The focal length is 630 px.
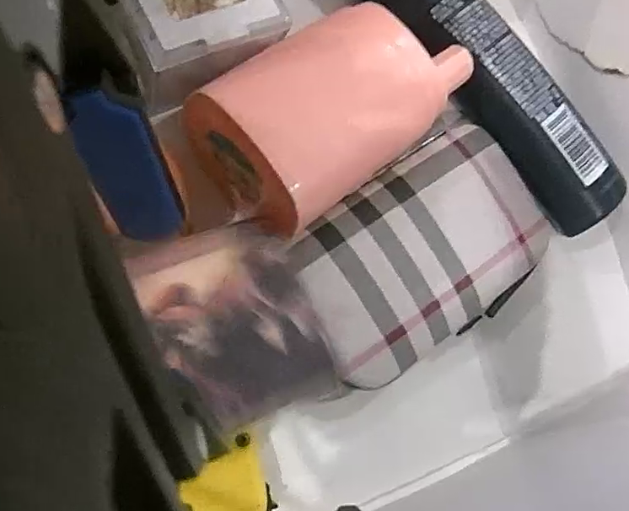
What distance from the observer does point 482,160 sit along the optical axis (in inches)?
8.14

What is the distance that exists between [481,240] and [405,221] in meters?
0.027

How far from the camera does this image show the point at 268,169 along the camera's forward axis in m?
0.161

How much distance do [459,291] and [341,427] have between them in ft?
0.197

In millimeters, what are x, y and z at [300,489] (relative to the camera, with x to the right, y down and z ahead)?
(-3, 76, 198)

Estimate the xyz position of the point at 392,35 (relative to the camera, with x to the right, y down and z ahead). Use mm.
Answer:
(24, -64, 176)

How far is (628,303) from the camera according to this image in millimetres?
247

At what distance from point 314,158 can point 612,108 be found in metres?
0.140

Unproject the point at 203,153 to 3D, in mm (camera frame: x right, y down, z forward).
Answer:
(-31, -30, 179)

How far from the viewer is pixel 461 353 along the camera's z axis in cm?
22.2

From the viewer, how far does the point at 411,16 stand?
0.702ft

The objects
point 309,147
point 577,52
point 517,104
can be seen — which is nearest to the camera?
point 309,147

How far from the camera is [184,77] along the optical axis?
0.568ft

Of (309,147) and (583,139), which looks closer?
(309,147)

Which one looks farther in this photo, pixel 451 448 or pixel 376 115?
pixel 451 448

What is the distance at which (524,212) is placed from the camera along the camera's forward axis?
0.687 ft

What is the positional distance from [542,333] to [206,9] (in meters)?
0.165

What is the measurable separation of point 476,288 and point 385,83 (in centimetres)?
6.9

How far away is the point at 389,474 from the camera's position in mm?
207

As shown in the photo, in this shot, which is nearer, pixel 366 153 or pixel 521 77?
pixel 366 153

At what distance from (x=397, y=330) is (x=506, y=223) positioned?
0.179ft

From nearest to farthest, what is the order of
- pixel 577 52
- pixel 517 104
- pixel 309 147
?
pixel 309 147 < pixel 517 104 < pixel 577 52

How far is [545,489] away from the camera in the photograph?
179mm
